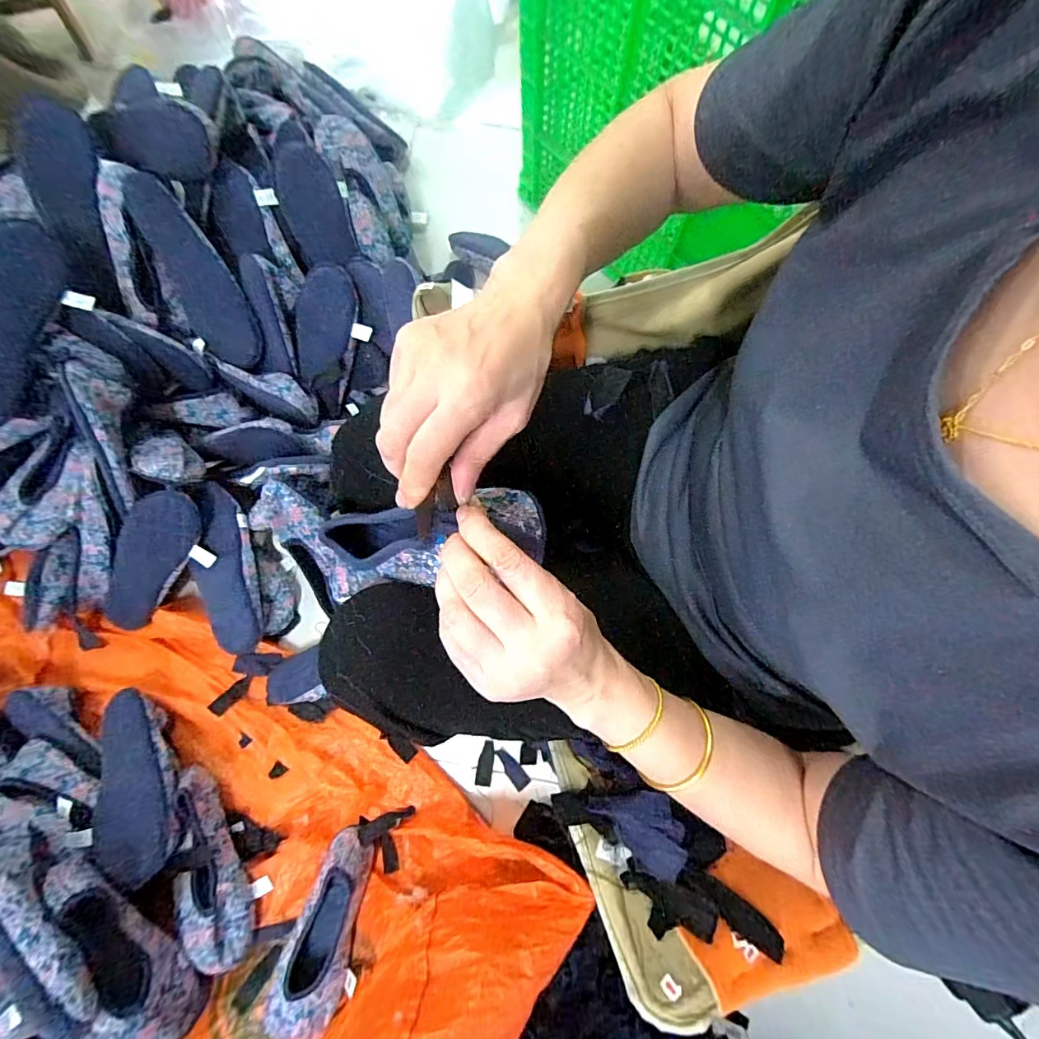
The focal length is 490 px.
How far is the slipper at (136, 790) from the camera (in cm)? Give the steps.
Opposite edges: (136, 689), (128, 893)
Real span across the view: about 29.7 cm
Apparent span = sqrt((136 - 128)^2 + (893 - 689)^2) = 204 px
Distance from the camera = focal length * real span / apparent span = 490 * 29.7 / 204 = 71.3 cm
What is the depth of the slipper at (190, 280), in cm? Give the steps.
Opposite edges: (138, 172), (249, 371)
Real span across the view: about 35.5 cm
Apparent span = sqrt((249 - 138)^2 + (371 - 172)^2) = 228 px
Distance from the camera = focal length * real span / apparent span = 490 * 35.5 / 228 = 76.3 cm
